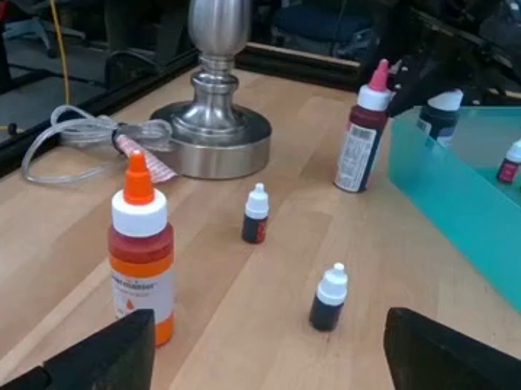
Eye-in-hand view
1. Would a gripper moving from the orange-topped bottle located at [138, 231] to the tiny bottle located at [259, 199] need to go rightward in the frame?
Yes
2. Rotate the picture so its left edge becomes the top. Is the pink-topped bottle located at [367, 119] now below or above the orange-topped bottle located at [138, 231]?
Below
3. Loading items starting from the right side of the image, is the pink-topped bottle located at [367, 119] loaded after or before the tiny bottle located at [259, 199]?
Before
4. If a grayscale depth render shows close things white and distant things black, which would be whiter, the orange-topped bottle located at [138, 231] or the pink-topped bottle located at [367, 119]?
The orange-topped bottle
